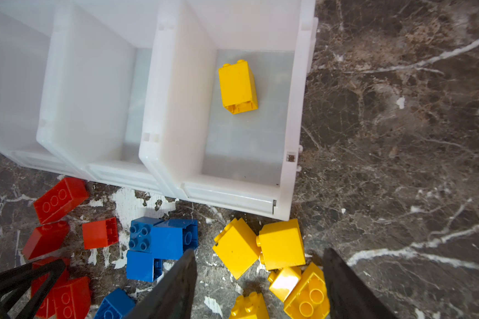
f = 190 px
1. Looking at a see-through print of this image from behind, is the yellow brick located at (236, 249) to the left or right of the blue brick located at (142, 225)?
left
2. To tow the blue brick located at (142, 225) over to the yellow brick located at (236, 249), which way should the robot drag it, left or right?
right
